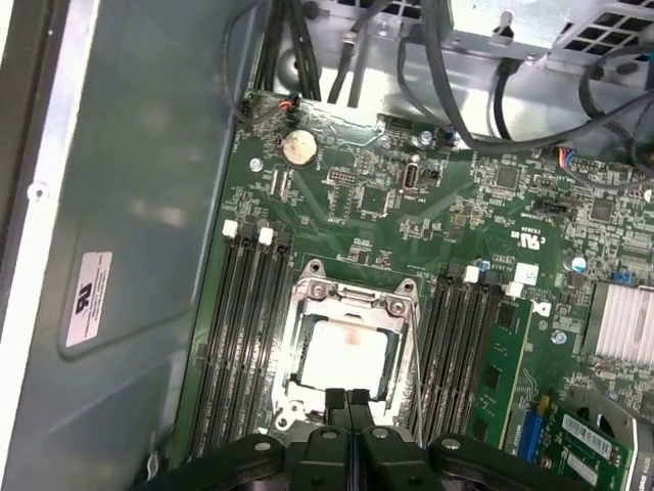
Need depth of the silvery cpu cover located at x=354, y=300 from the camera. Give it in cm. 23.3
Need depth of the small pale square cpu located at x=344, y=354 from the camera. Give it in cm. 23.1
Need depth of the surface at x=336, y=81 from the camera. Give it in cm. 25.3
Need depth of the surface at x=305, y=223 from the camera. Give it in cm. 23.9
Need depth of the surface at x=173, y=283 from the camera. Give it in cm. 20.1
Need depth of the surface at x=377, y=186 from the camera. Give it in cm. 23.8
